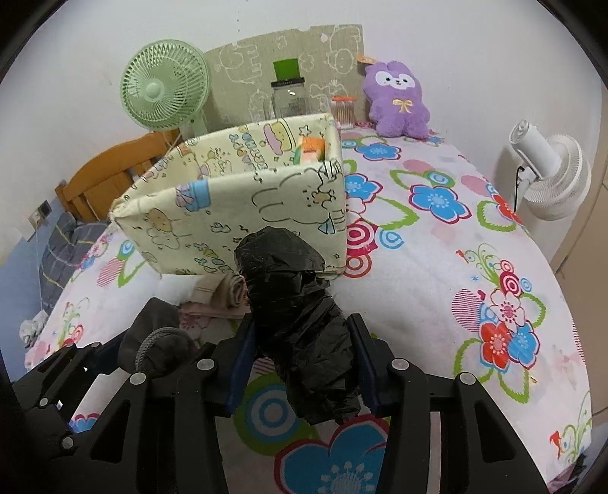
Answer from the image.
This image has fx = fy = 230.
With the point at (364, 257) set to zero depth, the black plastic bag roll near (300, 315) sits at -9.8 cm.
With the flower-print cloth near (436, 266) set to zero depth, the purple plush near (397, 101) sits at 18.9 cm.
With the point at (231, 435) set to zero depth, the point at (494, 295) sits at 3.4 cm.
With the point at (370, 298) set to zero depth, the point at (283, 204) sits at -2.9 cm.
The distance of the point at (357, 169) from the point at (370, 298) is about 22.1 cm.
